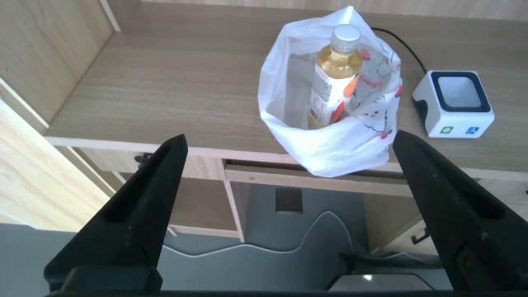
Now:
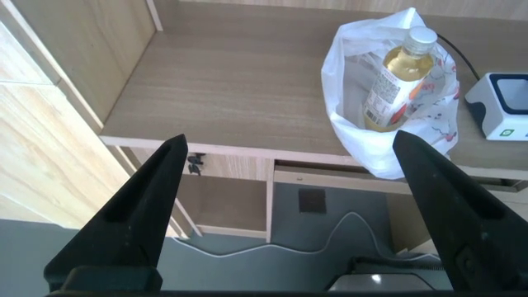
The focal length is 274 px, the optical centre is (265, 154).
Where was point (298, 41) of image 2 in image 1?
[254, 41]
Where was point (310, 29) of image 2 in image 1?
[268, 28]
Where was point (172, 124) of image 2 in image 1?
[120, 124]
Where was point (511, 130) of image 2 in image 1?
[451, 127]
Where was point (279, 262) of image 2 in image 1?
[252, 262]
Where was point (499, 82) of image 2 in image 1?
[440, 79]
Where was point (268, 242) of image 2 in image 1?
[242, 241]
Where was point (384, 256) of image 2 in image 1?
[360, 255]
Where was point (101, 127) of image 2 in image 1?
[47, 128]
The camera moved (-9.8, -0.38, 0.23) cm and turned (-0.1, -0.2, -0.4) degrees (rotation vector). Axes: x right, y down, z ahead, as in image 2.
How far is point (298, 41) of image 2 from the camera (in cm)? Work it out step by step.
Match in image 1: (254, 41)
Lens distortion: small
With the camera's turn undone = (254, 41) rotated by (0.1, 0.2, 0.4) degrees = (256, 40)
Parallax in x = 256 − 298 = -42 px
Pixels from centre = 256 − 265 = -9 px
Depth = (focal length × move right − pixels from centre × move ahead) ÷ parallax = (274 × (-9.8) − (-9) × 0.23) ÷ (-42) = (-2685.2 − (-2.07)) ÷ (-42) = -2683.13 ÷ (-42) = 63.9 cm
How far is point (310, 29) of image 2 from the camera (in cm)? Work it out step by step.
Match in image 1: (268, 28)
Lens distortion: small
With the camera's turn undone = (268, 28) rotated by (0.1, 0.2, 0.4) degrees = (270, 27)
Parallax in x = 270 − 310 = -40 px
Pixels from centre = 270 − 265 = 5 px
Depth = (focal length × move right − pixels from centre × move ahead) ÷ parallax = (274 × (-9.8) − 5 × 0.23) ÷ (-40) = (-2685.2 − 1.15) ÷ (-40) = -2686.35 ÷ (-40) = 67.2 cm
